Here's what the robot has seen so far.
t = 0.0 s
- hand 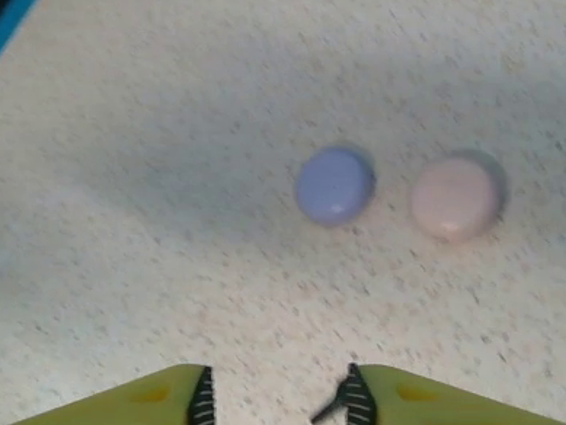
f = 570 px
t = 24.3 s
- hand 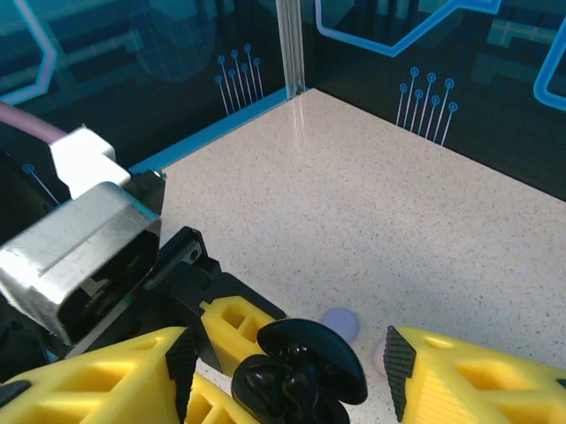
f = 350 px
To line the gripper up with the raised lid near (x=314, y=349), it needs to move 1 cm right.
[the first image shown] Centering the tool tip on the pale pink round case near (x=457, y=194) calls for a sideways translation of 10 cm right.
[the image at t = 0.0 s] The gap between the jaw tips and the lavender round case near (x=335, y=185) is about 26 cm.
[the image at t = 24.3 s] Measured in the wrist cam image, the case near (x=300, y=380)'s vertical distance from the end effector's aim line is 4 cm down.
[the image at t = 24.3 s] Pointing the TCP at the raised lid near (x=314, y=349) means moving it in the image down.
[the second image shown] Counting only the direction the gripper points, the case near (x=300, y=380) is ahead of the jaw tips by 2 cm.
